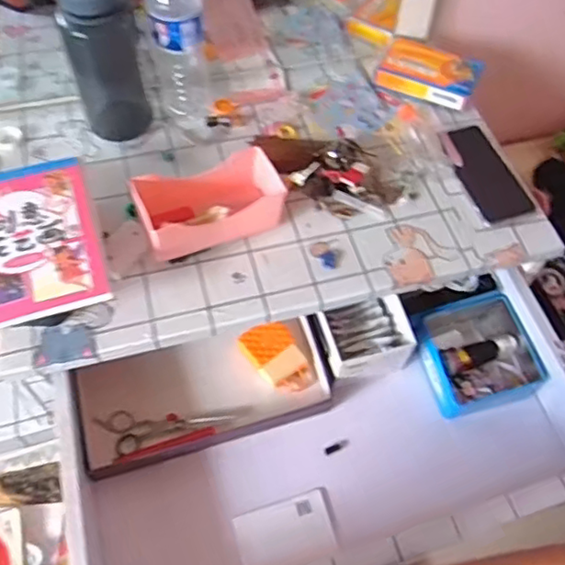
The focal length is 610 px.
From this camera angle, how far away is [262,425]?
72.9 cm

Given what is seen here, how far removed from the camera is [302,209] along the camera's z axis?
2.432ft

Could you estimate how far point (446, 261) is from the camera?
2.351ft

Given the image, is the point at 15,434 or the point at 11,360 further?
the point at 15,434

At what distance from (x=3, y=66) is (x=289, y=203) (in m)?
0.49

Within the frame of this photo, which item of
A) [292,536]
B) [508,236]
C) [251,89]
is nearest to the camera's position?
[292,536]

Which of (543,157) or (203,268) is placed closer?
(203,268)

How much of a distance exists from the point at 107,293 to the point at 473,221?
0.44 meters

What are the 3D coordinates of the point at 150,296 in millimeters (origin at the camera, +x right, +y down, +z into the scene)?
(-144, 14, 674)

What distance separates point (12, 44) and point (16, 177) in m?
0.36

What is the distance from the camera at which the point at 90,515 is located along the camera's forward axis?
683 mm

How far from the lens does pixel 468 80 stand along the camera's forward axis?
0.85 m

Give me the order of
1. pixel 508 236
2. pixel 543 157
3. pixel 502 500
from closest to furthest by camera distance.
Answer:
pixel 502 500
pixel 508 236
pixel 543 157

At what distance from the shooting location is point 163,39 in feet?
2.31

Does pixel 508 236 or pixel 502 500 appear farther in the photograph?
pixel 508 236

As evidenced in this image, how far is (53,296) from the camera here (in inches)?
22.85

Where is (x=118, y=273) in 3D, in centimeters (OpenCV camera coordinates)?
(-18.1, -1.1, 68.4)

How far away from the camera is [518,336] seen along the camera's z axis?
2.539 feet

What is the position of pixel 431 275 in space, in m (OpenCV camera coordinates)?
(0.173, -0.009, 0.706)

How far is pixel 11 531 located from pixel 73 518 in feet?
0.99

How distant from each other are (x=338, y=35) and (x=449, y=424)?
610mm

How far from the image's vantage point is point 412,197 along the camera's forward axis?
76.0cm

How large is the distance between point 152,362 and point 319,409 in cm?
20.8
